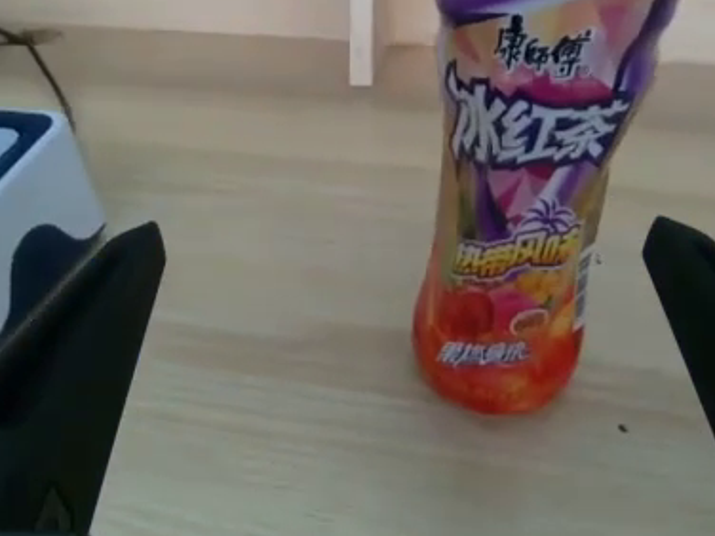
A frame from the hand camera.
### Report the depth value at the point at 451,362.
22.8 cm or so.

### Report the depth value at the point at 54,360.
8.8 cm or so.

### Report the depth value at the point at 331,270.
31.9 cm or so.

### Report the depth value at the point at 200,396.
26.0 cm or so.

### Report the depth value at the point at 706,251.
10.8 cm or so.

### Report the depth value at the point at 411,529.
21.6 cm or so.

